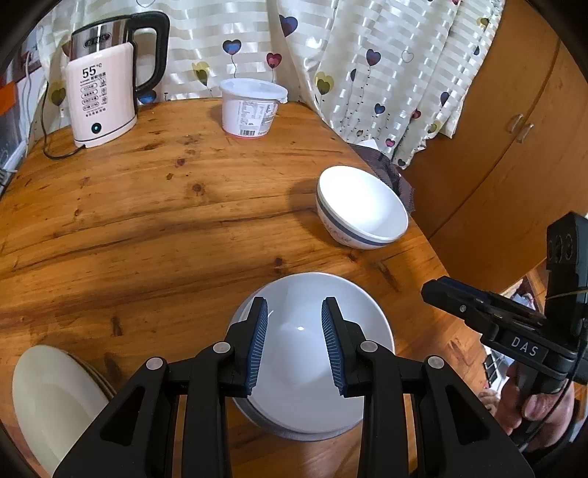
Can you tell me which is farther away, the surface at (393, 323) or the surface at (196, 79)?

The surface at (196, 79)

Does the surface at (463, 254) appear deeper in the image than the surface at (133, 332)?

Yes

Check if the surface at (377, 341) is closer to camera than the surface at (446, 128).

Yes

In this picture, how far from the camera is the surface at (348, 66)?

Approx. 0.470 metres

